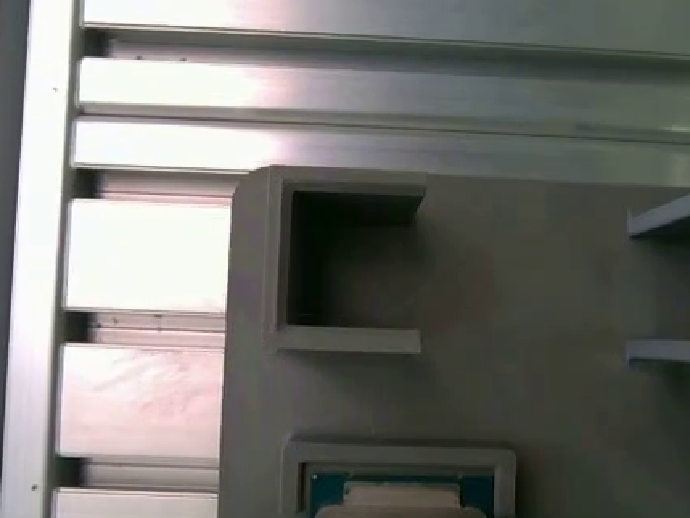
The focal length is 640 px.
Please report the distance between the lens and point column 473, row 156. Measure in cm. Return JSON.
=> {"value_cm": 18.3}
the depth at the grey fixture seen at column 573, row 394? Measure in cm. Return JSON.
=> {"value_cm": 16.7}
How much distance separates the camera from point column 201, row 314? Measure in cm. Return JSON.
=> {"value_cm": 17.7}
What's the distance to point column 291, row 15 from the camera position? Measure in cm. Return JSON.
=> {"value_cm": 18.5}
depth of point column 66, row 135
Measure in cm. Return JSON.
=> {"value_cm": 18.3}
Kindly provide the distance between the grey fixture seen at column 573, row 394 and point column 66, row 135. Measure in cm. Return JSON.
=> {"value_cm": 15.7}
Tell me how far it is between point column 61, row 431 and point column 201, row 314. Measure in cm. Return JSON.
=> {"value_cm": 5.0}
